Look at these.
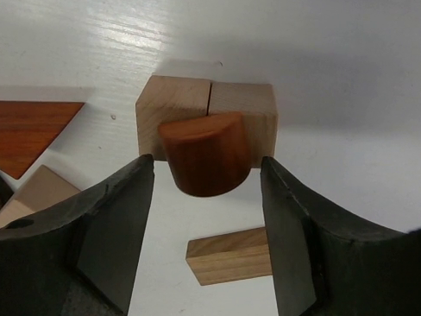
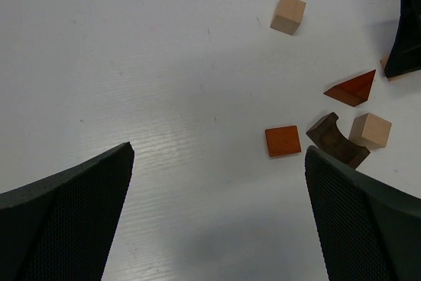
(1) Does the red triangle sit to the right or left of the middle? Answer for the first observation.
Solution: left
